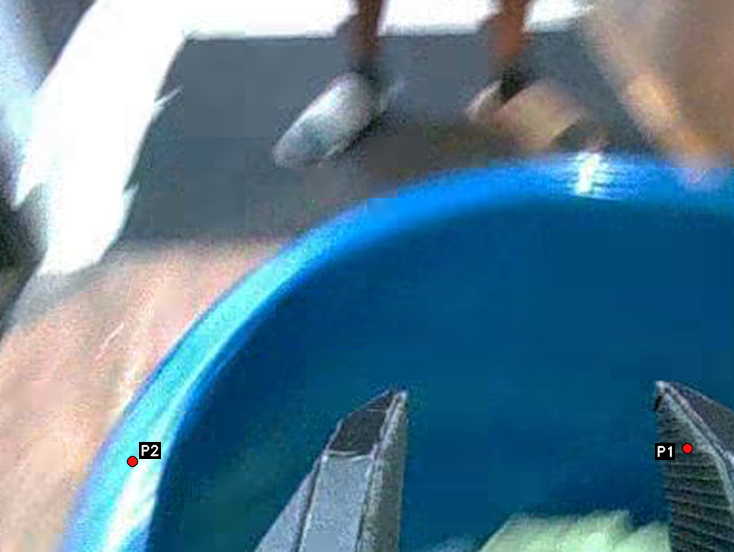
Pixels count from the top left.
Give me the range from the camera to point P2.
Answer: 17.1 centimetres
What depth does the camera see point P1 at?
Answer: 9.2 centimetres
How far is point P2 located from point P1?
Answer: 12.1 centimetres
